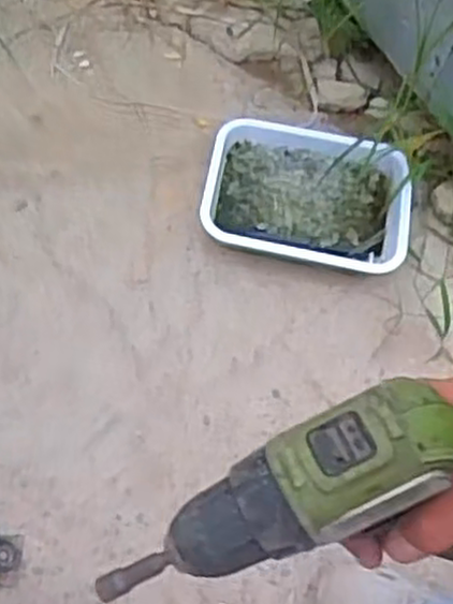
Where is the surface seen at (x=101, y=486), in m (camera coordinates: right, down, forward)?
(-0.179, 0.261, 1.105)

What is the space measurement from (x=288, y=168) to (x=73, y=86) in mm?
418

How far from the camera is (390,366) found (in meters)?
1.235

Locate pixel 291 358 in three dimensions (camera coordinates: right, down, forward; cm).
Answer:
(9.3, 8.5, 122.2)

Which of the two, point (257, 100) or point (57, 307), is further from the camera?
point (257, 100)

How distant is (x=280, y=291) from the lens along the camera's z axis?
1262 millimetres

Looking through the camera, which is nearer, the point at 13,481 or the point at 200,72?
the point at 13,481

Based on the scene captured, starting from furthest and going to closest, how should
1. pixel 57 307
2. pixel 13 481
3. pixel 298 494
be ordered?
pixel 57 307 → pixel 13 481 → pixel 298 494

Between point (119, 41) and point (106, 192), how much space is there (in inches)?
12.60

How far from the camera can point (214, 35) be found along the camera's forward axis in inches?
56.36

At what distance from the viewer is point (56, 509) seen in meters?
1.082

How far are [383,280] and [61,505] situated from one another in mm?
593

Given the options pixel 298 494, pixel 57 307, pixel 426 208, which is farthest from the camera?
pixel 426 208

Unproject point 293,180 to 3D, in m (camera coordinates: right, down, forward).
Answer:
(0.104, -0.197, 1.296)

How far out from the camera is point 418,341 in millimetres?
1244

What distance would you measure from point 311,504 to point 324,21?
1232 mm

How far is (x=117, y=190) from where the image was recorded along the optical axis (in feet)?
4.340

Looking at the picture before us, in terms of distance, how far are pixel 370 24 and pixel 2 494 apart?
0.901m

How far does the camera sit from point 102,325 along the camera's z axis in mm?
1202

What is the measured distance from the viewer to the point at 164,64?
1421 mm

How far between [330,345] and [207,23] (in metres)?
0.649

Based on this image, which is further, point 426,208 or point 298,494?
point 426,208

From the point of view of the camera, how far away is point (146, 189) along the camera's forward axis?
1.325 metres
